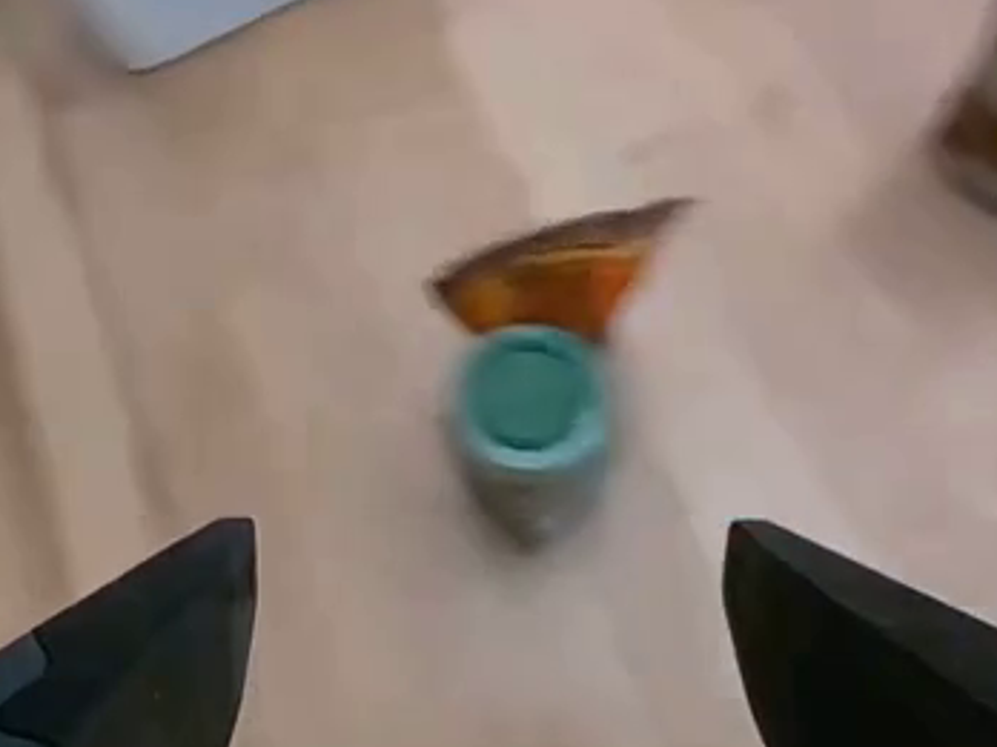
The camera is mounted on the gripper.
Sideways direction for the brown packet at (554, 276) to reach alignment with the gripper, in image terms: left.
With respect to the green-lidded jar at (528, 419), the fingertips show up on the left side of the frame.
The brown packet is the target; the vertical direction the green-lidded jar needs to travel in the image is up.
